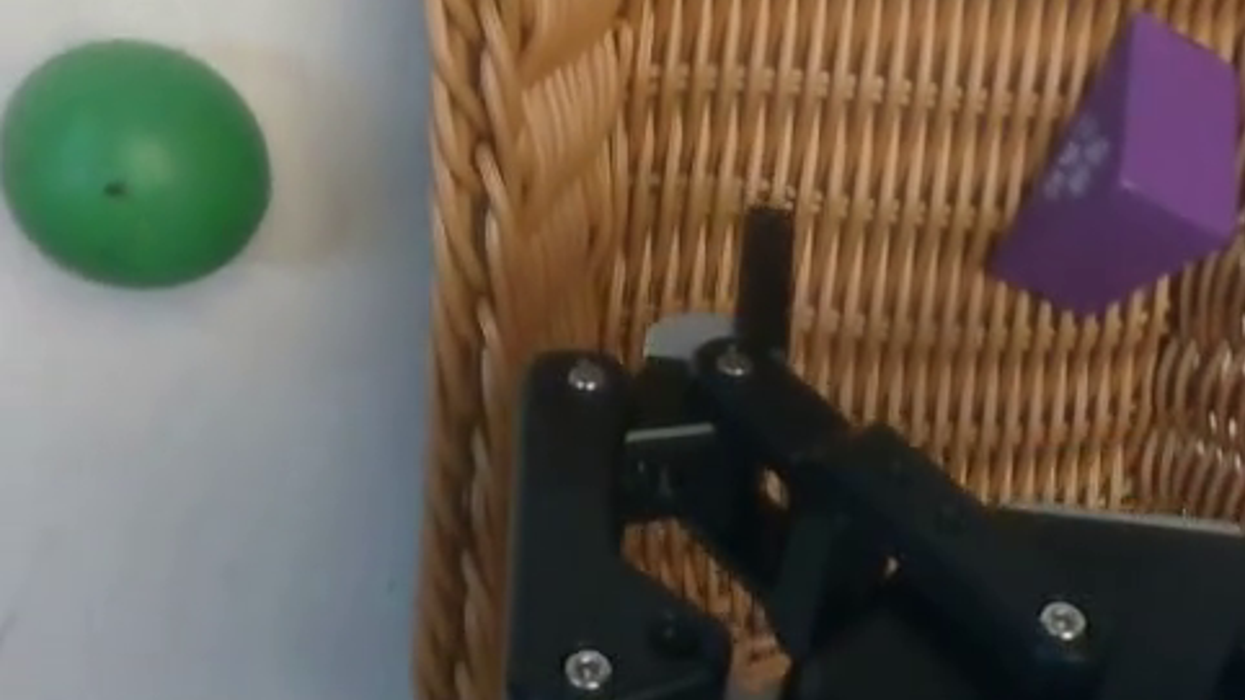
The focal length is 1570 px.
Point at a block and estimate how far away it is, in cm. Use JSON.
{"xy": [1124, 166], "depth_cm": 30.7}
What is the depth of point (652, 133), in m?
0.32
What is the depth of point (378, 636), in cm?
36.5
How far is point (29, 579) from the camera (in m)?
0.34
